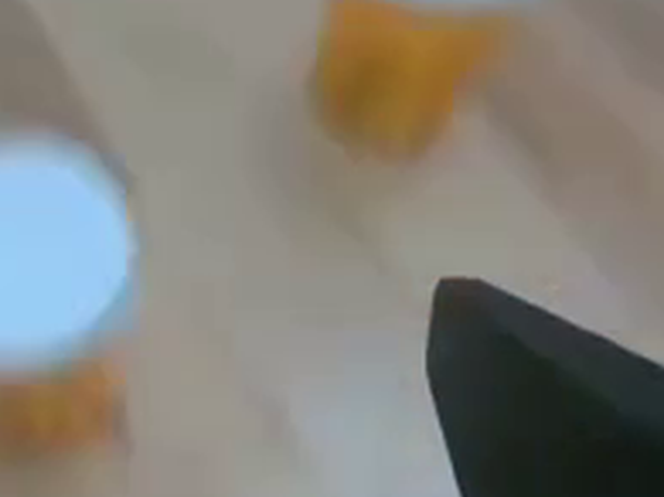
Between the point at [549, 399] and the point at [454, 15], the one closer to the camera is the point at [549, 399].
Between the point at [18, 199] and the point at [219, 134], the one closer to the camera is the point at [18, 199].
Between the point at [335, 49] and the point at [444, 100], the distance is 1.2 in.
Measured point to point, the point at [454, 15] and the point at [18, 199] are 4.1 in apart.
The distance from the camera to the point at [185, 107] is 11.4 in.
The camera is separated from the point at [335, 49] by 10.9 in.
The segment joining the point at [219, 134] and the point at [549, 399] has a length of 8.1 in.
The estimated depth of the point at [444, 100] from the camera is 11.2 in.
